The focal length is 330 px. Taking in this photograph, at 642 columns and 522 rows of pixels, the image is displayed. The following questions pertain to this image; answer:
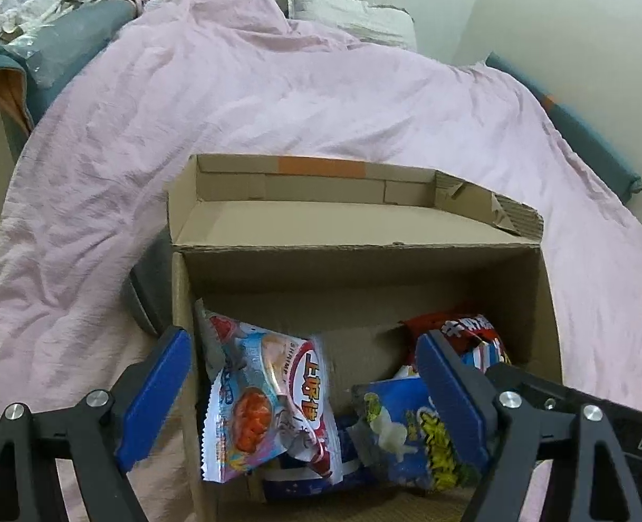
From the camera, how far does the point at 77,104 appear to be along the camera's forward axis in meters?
0.264

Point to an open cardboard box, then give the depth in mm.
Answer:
[543,328], 230 mm

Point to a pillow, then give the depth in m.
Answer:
(347,11), 1.102 m

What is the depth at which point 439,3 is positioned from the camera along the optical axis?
1186 millimetres

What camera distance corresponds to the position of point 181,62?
459mm

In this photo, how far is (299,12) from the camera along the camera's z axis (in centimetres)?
103.9

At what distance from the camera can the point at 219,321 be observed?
0.189 meters

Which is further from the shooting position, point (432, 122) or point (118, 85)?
point (432, 122)

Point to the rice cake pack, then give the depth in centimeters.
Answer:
(300, 479), 18.7 centimeters

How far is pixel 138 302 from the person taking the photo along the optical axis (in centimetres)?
24.6

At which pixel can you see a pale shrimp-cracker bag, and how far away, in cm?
[269,398], 15.7 cm

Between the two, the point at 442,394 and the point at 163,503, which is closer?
the point at 442,394

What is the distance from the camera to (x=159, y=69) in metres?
0.403

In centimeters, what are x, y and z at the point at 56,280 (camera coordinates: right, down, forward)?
(-26.1, 2.3, 24.4)

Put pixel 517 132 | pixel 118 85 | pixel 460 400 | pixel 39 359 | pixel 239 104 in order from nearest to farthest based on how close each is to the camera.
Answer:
pixel 460 400
pixel 39 359
pixel 118 85
pixel 239 104
pixel 517 132

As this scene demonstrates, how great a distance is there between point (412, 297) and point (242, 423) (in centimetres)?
19.9

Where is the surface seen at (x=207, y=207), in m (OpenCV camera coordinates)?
(-0.097, -0.045, 0.263)

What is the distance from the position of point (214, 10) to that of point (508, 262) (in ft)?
2.605

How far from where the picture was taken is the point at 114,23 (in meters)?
0.370

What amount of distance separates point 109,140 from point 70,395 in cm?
28.6

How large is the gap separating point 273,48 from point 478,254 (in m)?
0.758

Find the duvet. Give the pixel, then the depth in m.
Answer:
[300, 91], 0.629 m
